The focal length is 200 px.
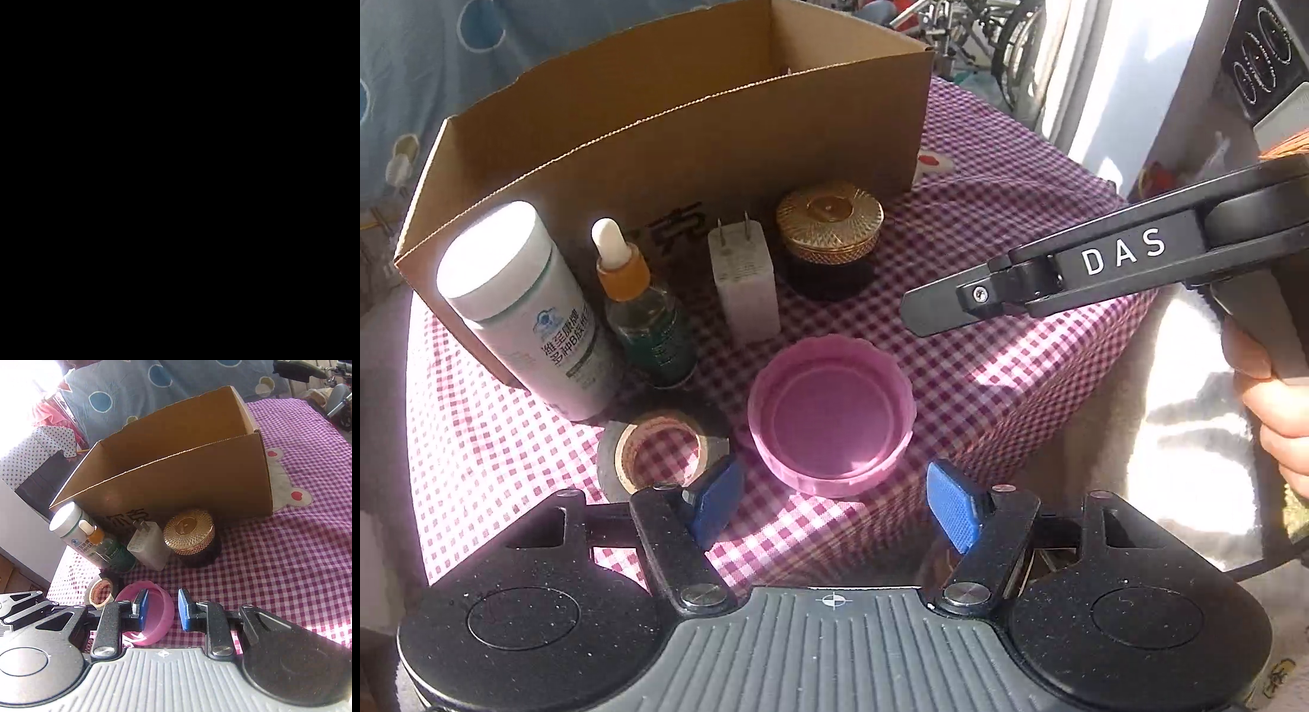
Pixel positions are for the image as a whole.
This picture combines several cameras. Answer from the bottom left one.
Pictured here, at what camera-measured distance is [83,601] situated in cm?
26.9

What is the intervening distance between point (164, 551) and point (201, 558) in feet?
0.181

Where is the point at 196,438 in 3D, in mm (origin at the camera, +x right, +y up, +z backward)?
(40, 184, -349)

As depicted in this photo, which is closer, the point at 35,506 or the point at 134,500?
the point at 134,500

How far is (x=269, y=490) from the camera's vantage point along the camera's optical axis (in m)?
0.185

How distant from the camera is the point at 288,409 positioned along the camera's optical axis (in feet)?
1.104

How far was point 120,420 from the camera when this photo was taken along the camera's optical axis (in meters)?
1.423

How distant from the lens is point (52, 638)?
57 millimetres

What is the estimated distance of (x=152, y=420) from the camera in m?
0.332

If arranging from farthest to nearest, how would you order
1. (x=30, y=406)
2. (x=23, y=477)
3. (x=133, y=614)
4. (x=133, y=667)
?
(x=30, y=406) > (x=23, y=477) > (x=133, y=614) > (x=133, y=667)

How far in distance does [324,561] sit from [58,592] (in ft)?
1.289

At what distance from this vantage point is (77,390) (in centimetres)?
119.6

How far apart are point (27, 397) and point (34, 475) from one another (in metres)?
1.250

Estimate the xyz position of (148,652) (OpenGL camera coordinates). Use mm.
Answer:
(-9, -39, -59)

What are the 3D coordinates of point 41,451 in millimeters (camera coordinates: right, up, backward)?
(-794, 521, -944)

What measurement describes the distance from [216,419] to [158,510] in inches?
8.40

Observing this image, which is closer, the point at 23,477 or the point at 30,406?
the point at 23,477

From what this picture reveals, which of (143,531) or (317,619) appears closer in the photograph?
(317,619)

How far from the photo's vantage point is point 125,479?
197 mm

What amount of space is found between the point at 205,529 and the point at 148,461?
273 mm

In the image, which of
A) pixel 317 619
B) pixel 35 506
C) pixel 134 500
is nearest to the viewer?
pixel 317 619

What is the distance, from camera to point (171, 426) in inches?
13.25

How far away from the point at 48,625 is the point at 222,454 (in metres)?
0.170
